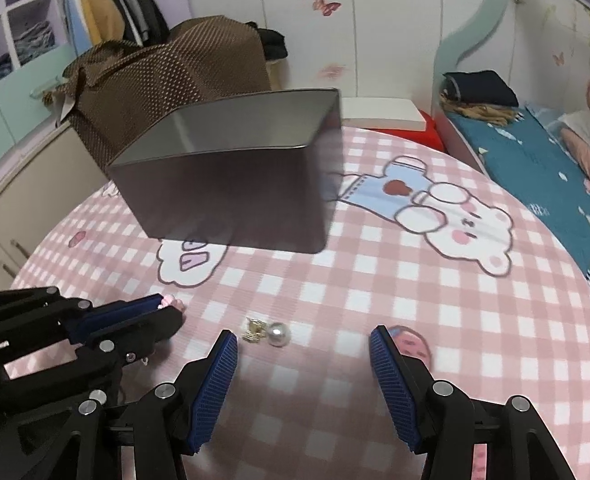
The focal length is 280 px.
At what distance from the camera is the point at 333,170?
0.554ft

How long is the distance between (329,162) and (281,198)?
0.121 ft

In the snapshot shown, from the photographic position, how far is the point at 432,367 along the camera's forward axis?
107mm

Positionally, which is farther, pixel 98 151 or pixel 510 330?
pixel 98 151

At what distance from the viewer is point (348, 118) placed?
106.3cm

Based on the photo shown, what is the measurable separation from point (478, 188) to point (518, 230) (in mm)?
49

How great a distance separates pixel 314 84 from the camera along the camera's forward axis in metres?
1.245

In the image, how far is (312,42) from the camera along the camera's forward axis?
1081mm

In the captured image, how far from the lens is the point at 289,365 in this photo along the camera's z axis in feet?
0.392

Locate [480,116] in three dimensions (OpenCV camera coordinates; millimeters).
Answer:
(756, -535, 889)

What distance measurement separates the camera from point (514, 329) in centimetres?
10.8

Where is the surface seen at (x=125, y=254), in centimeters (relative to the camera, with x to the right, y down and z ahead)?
(-13.5, 0.8, 19.4)

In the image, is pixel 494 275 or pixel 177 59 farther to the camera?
pixel 177 59

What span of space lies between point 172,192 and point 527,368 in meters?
0.220

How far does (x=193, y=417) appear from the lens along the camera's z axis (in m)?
0.064

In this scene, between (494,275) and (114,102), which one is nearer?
(494,275)

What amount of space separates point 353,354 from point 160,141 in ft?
0.577

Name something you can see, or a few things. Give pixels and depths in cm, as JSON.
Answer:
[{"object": "checked cloth", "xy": [463, 320], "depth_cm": 11.9}, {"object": "pearl earring", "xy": [273, 333], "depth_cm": 13.2}]
